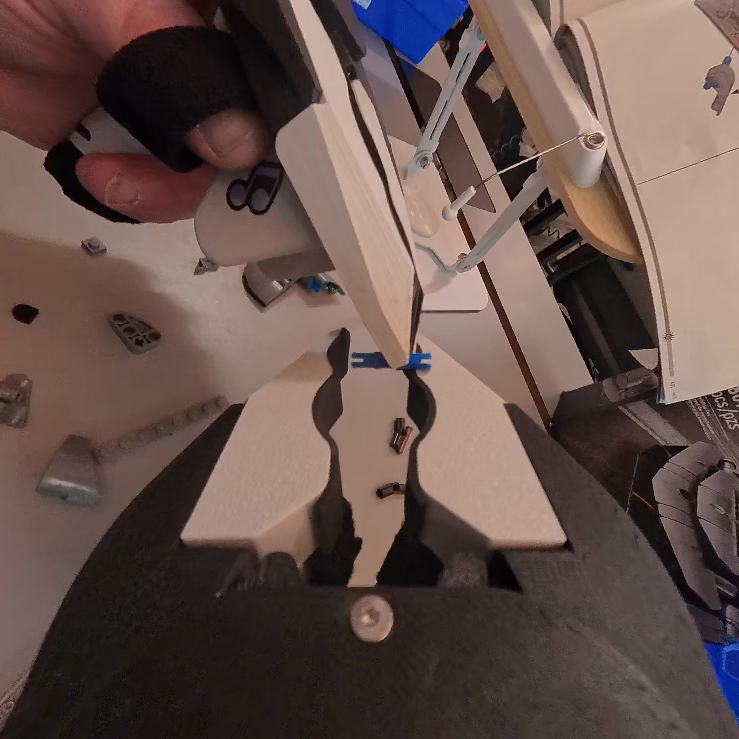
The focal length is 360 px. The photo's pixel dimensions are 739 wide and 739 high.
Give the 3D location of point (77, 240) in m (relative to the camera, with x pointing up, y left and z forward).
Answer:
(0.070, 0.158, 0.201)

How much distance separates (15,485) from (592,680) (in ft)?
0.675

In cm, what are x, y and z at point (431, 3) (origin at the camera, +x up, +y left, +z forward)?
(49.0, -8.5, 48.2)

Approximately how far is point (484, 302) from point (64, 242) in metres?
0.368

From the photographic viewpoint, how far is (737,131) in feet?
0.644

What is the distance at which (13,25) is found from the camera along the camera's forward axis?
9.9 cm

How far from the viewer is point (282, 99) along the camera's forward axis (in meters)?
0.082

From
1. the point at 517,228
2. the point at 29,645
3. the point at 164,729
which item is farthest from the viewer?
the point at 517,228

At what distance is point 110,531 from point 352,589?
0.147 feet

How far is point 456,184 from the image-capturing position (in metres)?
0.492

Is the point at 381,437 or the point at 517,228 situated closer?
the point at 381,437

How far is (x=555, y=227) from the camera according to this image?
209.1 cm

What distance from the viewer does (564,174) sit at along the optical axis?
0.755 ft

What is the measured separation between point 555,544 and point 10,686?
0.645 feet

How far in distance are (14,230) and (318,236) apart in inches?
7.38

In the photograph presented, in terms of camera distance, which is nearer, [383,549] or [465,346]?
[383,549]

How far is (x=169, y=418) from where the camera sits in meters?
0.194

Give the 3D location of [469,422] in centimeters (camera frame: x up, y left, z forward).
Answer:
(-1.3, -2.4, 8.8)

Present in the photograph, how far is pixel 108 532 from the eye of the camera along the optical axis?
65mm

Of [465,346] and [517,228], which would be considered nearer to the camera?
[465,346]

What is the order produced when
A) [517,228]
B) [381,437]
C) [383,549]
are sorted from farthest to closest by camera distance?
[517,228]
[381,437]
[383,549]

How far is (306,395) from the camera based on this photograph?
0.316ft

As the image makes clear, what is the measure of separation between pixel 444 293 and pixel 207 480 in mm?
339
